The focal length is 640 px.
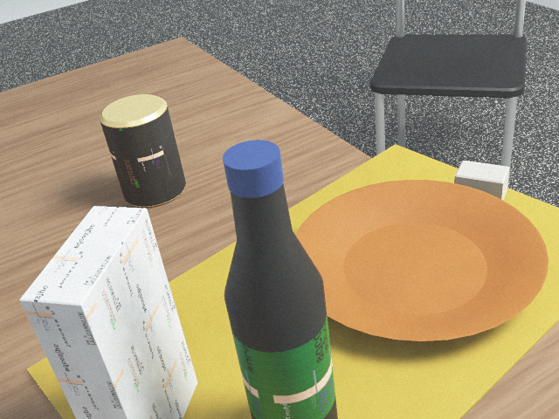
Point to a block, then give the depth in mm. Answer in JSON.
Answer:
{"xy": [484, 177], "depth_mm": 638}

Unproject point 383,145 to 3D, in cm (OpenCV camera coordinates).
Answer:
(33.1, -20.3, 202.1)

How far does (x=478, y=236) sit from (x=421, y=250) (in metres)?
0.056

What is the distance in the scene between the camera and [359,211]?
0.646 m

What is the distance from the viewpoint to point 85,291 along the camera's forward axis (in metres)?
0.348

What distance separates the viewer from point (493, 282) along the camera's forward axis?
1.806 feet

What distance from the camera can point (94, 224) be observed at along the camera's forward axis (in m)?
0.400

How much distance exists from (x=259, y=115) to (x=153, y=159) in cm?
23.5

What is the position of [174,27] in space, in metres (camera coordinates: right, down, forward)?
(-0.660, -1.141, 3.999)

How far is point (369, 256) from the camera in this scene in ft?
1.976

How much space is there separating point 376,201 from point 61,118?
53.9 centimetres

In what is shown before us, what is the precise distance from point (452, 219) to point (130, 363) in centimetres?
35.9

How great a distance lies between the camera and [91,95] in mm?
1015

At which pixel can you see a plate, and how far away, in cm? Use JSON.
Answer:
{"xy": [424, 259], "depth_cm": 58.9}

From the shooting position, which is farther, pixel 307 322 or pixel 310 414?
pixel 310 414

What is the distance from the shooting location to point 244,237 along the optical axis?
13.58 inches

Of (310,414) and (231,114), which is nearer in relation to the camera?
(310,414)

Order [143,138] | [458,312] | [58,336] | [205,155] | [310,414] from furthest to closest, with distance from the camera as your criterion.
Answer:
[205,155] → [143,138] → [458,312] → [310,414] → [58,336]

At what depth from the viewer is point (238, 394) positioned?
1.619 ft
